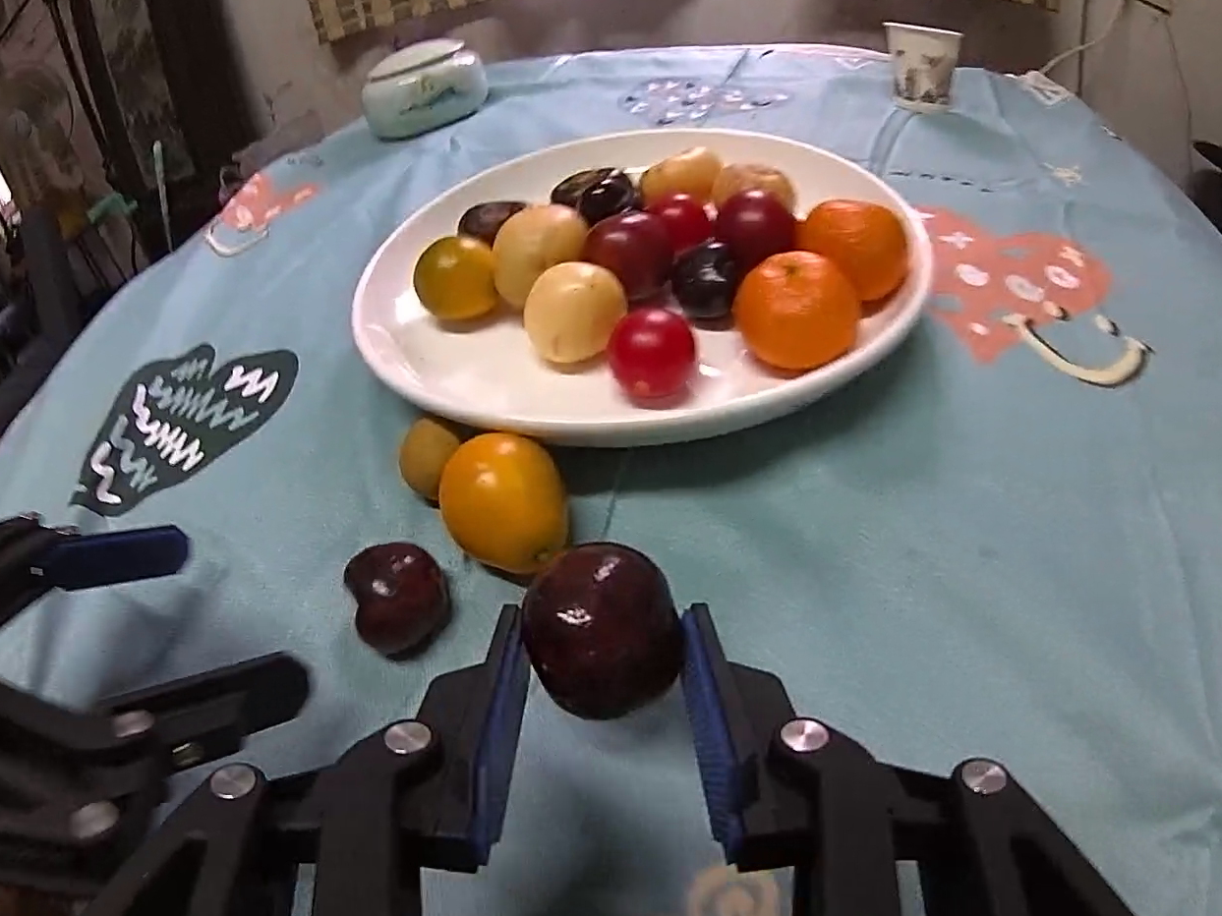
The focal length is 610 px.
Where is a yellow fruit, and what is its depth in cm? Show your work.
Pixel: (504, 499)
Endpoints: (503, 432), (503, 569)
Apparent size = 569 − 432 = 137 px
Physical size ≈ 3.9 cm
Distance from the camera = focal length × physical size / apparent size = 610 × 3.9 / 137 = 17.4 cm
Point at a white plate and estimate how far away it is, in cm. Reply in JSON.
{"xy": [482, 375], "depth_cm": 23.6}
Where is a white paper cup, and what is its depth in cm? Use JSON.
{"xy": [924, 56], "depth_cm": 37.9}
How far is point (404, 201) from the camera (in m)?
0.40
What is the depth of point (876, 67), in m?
0.50
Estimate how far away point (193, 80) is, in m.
1.07
